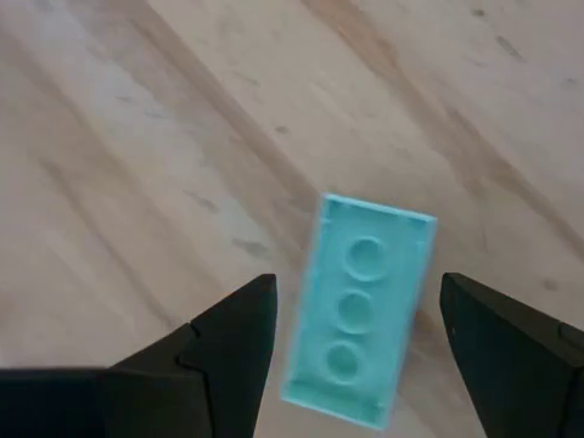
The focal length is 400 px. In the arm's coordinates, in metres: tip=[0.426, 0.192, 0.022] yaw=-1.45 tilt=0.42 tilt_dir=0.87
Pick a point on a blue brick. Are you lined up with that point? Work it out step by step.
Blue brick: at (358, 312)
Spot straight below the gripper: (365, 280)
Gap right in the picture: about -0.002 m
Gap up in the picture: about -0.010 m
Picture right, in the arm's axes = (cos(yaw), sin(yaw)) = (cos(-1.45), sin(-1.45)) = (0.121, -0.993)
Picture up, in the arm's axes = (-sin(yaw), cos(yaw)) = (0.993, 0.121)
Move = gap right * picture right + gap up * picture up = -0.002 * (0.121, -0.993) + (-0.010) * (0.993, 0.121) = (-0.010, 0.001) m
New position = tip + move = (0.426, 0.192) + (-0.010, 0.001) = (0.416, 0.193) m
Distance to move = sqrt((-0.010)^2 + 0.001^2) = 0.010 m
Lined up (within 0.02 m)? 0.010 < 0.02, so yes
